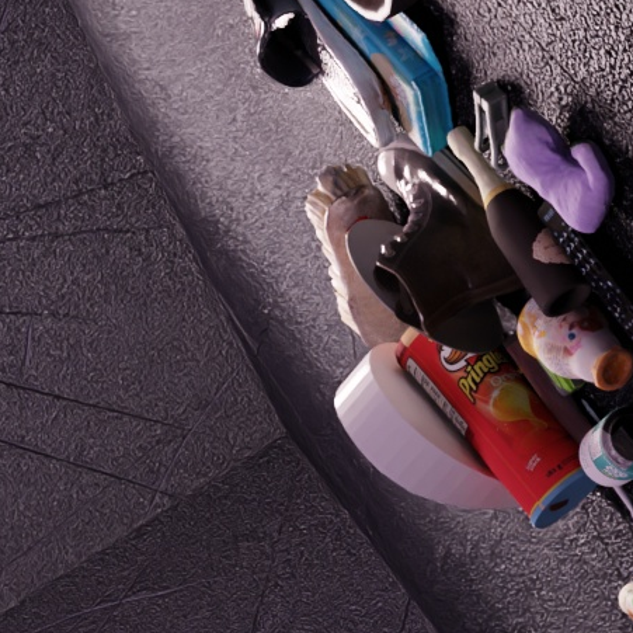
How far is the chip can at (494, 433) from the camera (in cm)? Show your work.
Edges: (419, 333), (569, 513)
True size across the line of sight ~ 22.0 cm
Size in the image = sqrt((569 - 419)**2 + (513 - 333)**2) = 234 px
Focal length ~ 1290 px
Depth = focal length * true size / size in the image = 1290 * 22.0 / 234 = 121.3 cm
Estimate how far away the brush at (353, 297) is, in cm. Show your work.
Edges: (332, 164), (391, 342)
True size across the line of sight ~ 20.9 cm
Size in the image = sqrt((391 - 332)**2 + (342 - 164)**2) = 188 px
Depth = focal length * true size / size in the image = 1290 * 20.9 / 188 = 143.4 cm
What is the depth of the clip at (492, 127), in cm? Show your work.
Edges: (493, 80), (497, 172)
True size across the line of sight ~ 7.1 cm
Size in the image = sqrt((497 - 493)**2 + (172 - 80)**2) = 92 px
Depth = focal length * true size / size in the image = 1290 * 7.1 / 92 = 99.6 cm
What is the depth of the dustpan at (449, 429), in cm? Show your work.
Edges: (393, 342), (542, 528)
True size across the line of sight ~ 23.8 cm
Size in the image = sqrt((542 - 393)**2 + (528 - 342)**2) = 238 px
Depth = focal length * true size / size in the image = 1290 * 23.8 / 238 = 129.0 cm
